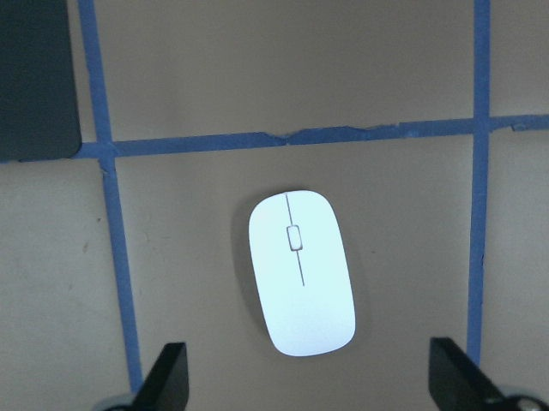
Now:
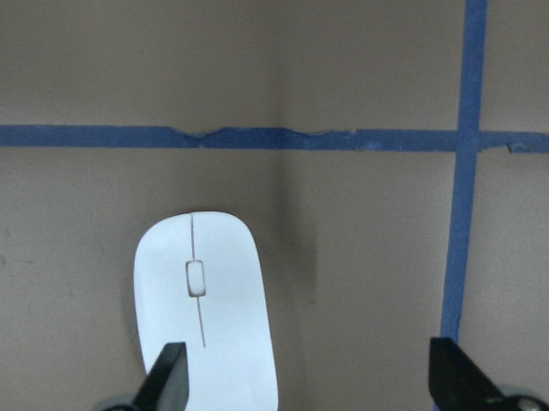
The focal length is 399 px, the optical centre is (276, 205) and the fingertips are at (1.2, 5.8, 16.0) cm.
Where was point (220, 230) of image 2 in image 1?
[308, 203]
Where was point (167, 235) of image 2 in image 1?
[270, 209]
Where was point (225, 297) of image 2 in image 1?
[316, 250]
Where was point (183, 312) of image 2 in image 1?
[287, 261]
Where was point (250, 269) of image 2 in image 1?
[332, 229]
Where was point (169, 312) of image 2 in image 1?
[277, 263]
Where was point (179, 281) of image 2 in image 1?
[283, 240]
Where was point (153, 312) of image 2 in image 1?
[266, 263]
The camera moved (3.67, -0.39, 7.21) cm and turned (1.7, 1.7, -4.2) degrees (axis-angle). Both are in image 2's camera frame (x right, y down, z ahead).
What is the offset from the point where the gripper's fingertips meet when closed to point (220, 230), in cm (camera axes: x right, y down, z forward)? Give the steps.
Match in image 1: (308, 203)
Lens distortion: small
Without the rotation = (308, 203) rotated by (-1.7, -1.7, 4.2) degrees = (296, 217)
Parallax in x = 296 - 220 = 76 px
Pixels from centre = 296 - 276 = 20 px
Depth = (focal length * move right - pixels from centre * move ahead) / parallax = (399 * 3.67 - 20 * 7.21) / 76 = (1464.33 - 144.2) / 76 = 1320.13 / 76 = 17.4 cm
Right of the camera = (x - centre x) * depth / focal length = (220 - 276) * 17.4 / 399 = -2.4 cm
Down from the camera = (y - centre y) * depth / focal length = (230 - 205) * 17.4 / 399 = 1.1 cm
From the fingertips = (right, down, depth) - fingertips = (-2.4, 1.1, 17.4) - (1.2, 5.8, 16.0) = (-3.6, -4.7, 1.4) cm
Would closing now pinch that exact spot? no
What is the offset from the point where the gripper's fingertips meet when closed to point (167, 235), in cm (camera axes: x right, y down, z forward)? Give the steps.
Match in image 1: (270, 209)
Lens distortion: small
Without the rotation = (270, 209) rotated by (-1.7, -1.7, 4.2) degrees = (257, 220)
Parallax in x = 257 - 167 = 90 px
Pixels from centre = 257 - 276 = -19 px
Depth = (focal length * move right - pixels from centre * move ahead) / parallax = (399 * 3.67 - (-19) * 7.21) / 90 = (1464.33 - (-136.99)) / 90 = 1601.32 / 90 = 17.8 cm
Right of the camera = (x - centre x) * depth / focal length = (167 - 276) * 17.8 / 399 = -4.9 cm
Down from the camera = (y - centre y) * depth / focal length = (235 - 205) * 17.8 / 399 = 1.3 cm
From the fingertips = (right, down, depth) - fingertips = (-4.9, 1.3, 17.8) - (1.2, 5.8, 16.0) = (-6.1, -4.5, 1.8) cm
Would closing now pinch that exact spot? no
